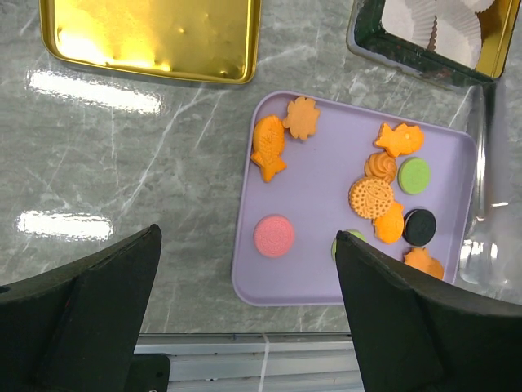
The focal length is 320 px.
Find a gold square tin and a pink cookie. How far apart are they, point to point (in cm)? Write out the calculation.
Gold square tin: pixel (200, 40), depth: about 29.0 cm
Pink cookie: pixel (274, 229), depth: about 33.2 cm
Difference in the image plane: about 18.9 cm
Depth difference = 33.2 - 29.0 = 4.2 cm
Straight-line distance = sqrt(difference in the image plane^2 + depth difference^2) = sqrt(18.9^2 + 4.2^2) = 19.4 cm
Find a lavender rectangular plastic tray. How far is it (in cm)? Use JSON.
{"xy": [308, 192], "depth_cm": 34.5}
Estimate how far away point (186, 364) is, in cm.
32.9
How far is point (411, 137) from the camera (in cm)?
36.3
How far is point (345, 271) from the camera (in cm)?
13.2
